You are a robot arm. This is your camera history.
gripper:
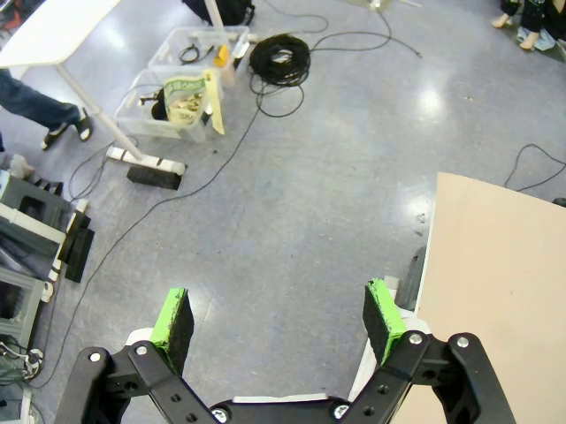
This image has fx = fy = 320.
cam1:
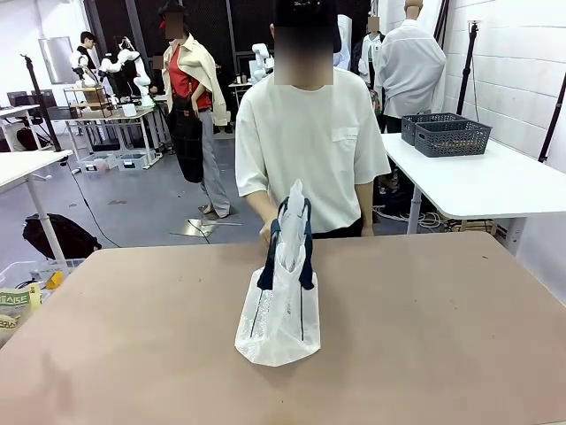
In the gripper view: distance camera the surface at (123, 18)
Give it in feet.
7.3

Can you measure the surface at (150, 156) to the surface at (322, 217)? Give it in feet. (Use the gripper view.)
3.1

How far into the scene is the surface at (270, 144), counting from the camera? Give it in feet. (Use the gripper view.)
4.9

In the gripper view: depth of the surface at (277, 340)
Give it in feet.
3.9

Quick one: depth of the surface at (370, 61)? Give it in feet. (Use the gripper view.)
5.3

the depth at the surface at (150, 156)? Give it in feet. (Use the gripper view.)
5.1

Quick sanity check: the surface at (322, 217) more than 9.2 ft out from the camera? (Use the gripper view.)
No.

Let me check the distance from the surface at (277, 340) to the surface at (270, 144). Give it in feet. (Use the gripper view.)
2.9

